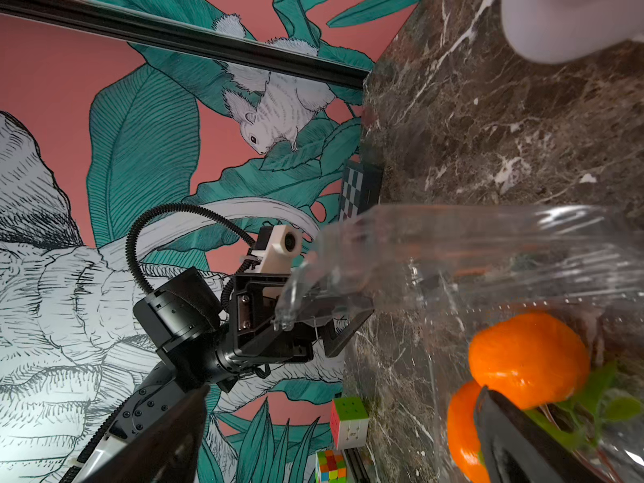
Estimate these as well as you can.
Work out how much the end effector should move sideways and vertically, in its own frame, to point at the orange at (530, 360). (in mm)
103 right, then 30 down
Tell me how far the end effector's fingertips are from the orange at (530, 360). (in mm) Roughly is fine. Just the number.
116
